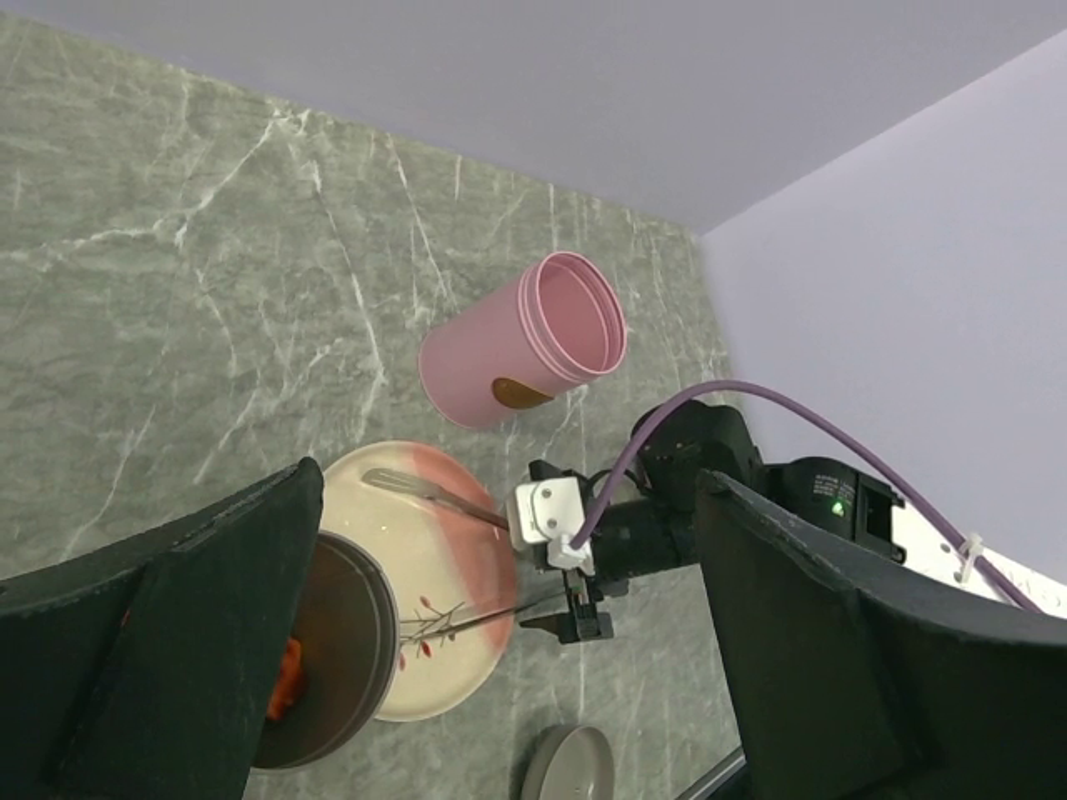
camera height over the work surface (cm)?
The camera is at 45.5 centimeters.
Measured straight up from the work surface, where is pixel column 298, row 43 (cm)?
Its height is 5.8 centimeters.
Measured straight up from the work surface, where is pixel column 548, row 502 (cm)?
Its height is 16.0 centimeters.
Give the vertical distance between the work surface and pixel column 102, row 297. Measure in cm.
It's 0.0 centimeters up.
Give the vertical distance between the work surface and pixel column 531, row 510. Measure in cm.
Its height is 15.2 centimeters.
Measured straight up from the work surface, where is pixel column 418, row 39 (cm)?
It's 10.9 centimeters up.
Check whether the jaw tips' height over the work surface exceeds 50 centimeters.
No.
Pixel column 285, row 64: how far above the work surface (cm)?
Its height is 3.4 centimeters.
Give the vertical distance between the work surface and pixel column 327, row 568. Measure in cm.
It's 13.8 centimeters up.
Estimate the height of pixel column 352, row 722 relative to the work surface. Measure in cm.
It's 15.2 centimeters up.
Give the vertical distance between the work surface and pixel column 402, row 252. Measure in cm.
It's 0.0 centimeters up.
